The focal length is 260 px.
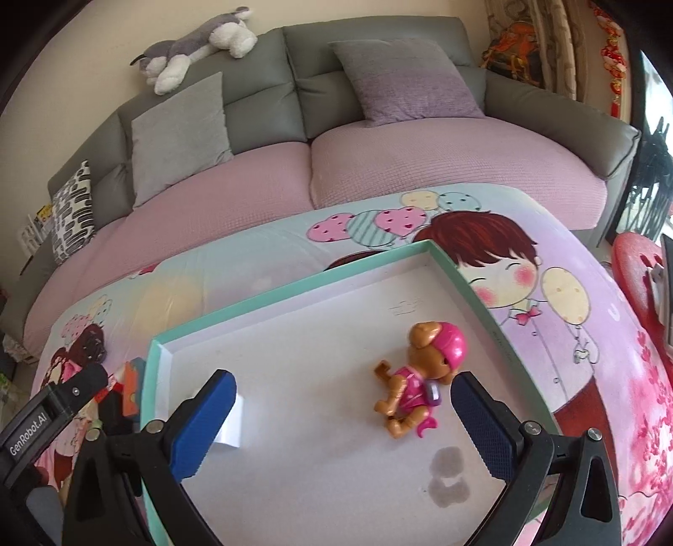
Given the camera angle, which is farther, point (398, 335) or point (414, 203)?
point (414, 203)

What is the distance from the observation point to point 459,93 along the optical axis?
0.554m

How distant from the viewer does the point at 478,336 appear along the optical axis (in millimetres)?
178

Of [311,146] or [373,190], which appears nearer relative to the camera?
[373,190]

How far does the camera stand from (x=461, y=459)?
0.421ft

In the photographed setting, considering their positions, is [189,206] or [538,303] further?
[189,206]

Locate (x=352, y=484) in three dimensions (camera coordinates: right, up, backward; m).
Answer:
(0.007, -0.119, -0.133)

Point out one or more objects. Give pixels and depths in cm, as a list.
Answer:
- glossy toy pup [420, 378]: 14.8 cm

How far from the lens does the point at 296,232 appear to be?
0.315 metres

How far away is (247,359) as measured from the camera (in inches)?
8.16

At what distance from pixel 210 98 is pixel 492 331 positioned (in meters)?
0.954

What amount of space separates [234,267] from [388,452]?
258 mm

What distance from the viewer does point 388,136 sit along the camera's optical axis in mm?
511

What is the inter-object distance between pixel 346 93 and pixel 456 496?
940 mm

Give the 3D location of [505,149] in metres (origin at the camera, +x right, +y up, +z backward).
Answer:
(0.363, 0.327, -0.419)

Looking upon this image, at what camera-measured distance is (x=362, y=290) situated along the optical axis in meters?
0.232

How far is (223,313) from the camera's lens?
0.702 feet

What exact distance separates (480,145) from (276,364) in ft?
1.875
